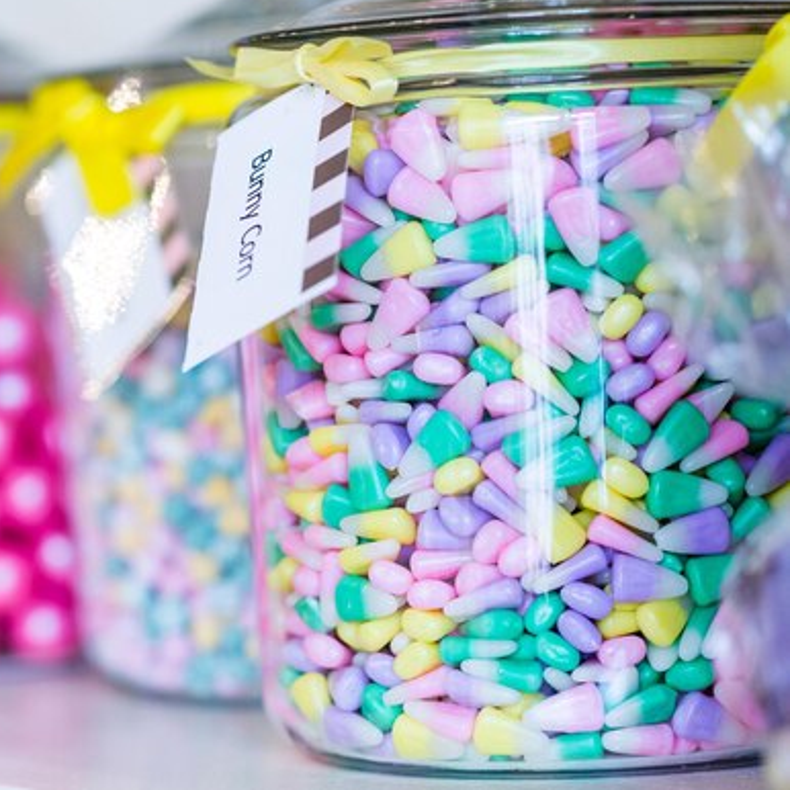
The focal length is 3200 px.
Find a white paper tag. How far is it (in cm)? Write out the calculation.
Position in the image: (271, 217)
Edges: (187, 369), (320, 89)
Size in the image = √((320 - 187)² + (369 - 89)²) = 310 px
Real size ≈ 8.8 cm
Depth = focal length · real size / size in the image = 3200 · 8.8 / 310 = 90.8 cm
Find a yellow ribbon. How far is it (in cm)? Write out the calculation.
Position in the image: (391, 72)
Edges: (195, 68), (760, 48)
Size in the image = √((760 - 195)² + (68 - 48)²) = 565 px
Real size ≈ 15.9 cm
Depth = focal length · real size / size in the image = 3200 · 15.9 / 565 = 90.1 cm
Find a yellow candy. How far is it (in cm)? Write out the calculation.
Position in the image: (504, 735)
Edges: (475, 727), (543, 745)
Size in the image = √((543 - 475)² + (745 - 727)²) = 70 px
Real size ≈ 2.0 cm
Depth = focal length · real size / size in the image = 3200 · 2.0 / 70 = 91.4 cm
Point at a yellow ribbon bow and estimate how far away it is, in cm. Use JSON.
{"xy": [109, 134], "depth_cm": 105.3}
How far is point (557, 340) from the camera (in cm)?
88.4
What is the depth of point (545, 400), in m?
0.886
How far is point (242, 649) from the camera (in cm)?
105.7
